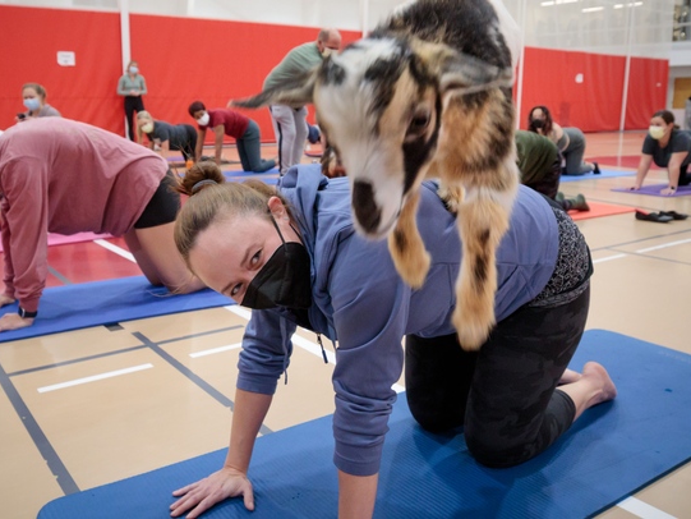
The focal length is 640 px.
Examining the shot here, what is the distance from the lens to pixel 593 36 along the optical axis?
16927 mm

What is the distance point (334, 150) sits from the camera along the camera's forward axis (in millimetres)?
638

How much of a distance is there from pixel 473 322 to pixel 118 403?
6.66ft

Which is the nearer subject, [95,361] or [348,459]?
[348,459]

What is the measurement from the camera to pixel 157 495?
6.04 feet

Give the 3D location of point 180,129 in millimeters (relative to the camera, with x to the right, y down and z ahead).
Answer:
(-2231, -1761, 8785)

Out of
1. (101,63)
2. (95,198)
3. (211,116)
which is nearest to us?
(95,198)

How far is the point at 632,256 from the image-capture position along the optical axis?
453cm

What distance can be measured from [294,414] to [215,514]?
0.65m

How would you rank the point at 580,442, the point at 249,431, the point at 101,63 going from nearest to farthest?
the point at 249,431 → the point at 580,442 → the point at 101,63

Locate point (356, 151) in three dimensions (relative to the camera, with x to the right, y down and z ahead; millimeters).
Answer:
(11, -102, 601)

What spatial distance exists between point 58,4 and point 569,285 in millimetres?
11420

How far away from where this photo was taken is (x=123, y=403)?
97.4 inches

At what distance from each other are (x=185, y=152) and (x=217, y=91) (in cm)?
1080

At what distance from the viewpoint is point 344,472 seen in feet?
4.41

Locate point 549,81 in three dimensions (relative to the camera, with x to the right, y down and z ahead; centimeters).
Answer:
(528, -460, 1626)

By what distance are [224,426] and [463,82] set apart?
1.95 metres

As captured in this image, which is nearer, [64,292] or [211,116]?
[64,292]

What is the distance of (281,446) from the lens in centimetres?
209

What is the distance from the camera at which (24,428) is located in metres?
2.29

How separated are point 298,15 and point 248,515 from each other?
12.6 metres

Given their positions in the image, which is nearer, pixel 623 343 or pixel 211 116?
pixel 623 343

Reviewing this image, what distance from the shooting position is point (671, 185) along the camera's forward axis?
7163mm
